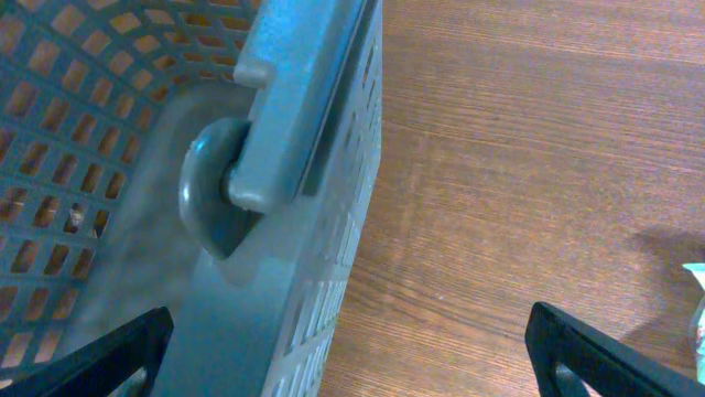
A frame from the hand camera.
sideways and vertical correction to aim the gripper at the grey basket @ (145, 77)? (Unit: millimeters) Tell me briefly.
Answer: You'd go 204 mm left and 26 mm up.
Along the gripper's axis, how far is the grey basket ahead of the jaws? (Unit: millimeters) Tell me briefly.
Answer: I'd say 292 mm.
